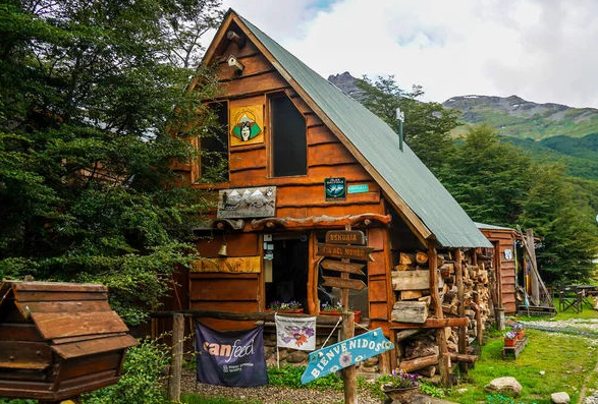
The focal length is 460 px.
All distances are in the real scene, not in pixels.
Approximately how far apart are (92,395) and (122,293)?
2361 mm

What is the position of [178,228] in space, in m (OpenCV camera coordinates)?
(-2.69, 0.59, 10.34)

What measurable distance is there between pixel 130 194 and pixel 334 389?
5.37m

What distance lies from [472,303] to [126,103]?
437 inches

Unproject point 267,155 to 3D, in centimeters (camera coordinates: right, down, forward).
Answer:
(-76, -113, 1114)

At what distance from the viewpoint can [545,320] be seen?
19.9 m

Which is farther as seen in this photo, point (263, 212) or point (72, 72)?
point (263, 212)

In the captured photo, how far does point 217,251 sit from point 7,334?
7.69 m

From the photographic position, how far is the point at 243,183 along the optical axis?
11294 mm

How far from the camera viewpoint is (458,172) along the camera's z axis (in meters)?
37.1

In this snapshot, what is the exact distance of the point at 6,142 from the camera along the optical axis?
24.1ft

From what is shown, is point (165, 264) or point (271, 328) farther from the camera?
point (271, 328)

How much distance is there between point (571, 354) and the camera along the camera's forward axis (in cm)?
1254

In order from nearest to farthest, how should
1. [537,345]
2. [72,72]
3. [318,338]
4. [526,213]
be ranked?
[72,72], [318,338], [537,345], [526,213]

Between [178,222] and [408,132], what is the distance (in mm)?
33772

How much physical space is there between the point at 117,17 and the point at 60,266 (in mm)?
4744

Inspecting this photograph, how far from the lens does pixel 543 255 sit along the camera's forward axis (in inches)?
1137

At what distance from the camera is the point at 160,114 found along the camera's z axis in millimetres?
9394

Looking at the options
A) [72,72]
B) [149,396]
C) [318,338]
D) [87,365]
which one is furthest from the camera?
[318,338]

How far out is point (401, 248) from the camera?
34.5 feet

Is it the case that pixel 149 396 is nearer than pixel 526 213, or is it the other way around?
pixel 149 396

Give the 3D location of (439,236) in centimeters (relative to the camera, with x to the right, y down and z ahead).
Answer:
(289, 71, 950)

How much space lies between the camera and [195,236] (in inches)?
426
